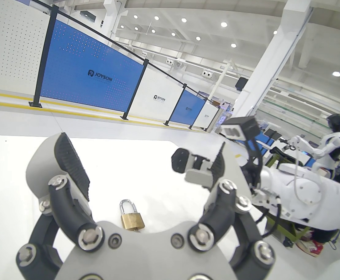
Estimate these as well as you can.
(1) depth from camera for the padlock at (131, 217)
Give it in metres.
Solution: 0.30 m
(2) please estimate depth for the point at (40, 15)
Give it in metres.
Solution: 1.22 m
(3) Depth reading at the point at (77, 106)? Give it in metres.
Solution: 2.06 m
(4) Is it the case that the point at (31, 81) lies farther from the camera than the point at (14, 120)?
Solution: Yes
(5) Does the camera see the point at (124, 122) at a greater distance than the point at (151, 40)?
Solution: No
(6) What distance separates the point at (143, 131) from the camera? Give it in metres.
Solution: 2.60 m
